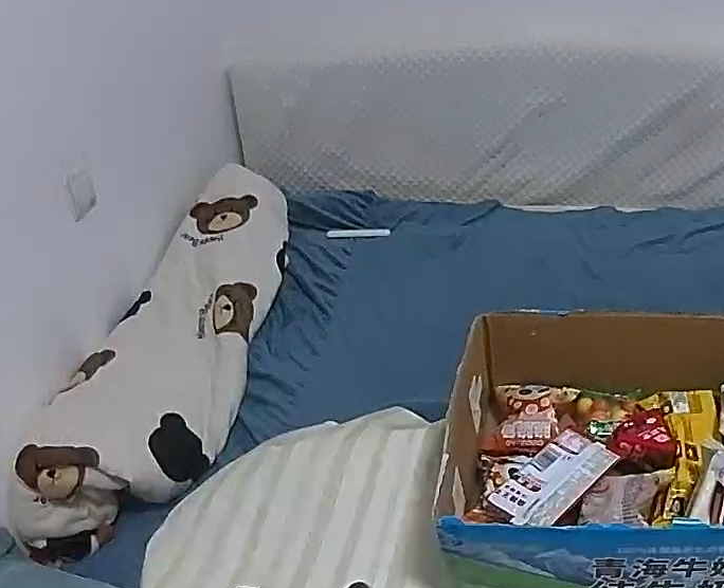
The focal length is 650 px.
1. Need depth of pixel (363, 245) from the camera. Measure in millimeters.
It's roughly 1474 mm from the lens.
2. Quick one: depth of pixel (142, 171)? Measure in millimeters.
Its depth is about 1298 mm.
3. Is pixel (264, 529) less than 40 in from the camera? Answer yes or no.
yes
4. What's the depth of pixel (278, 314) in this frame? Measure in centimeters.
Close to 131.9 cm.
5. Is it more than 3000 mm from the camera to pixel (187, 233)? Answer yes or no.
no
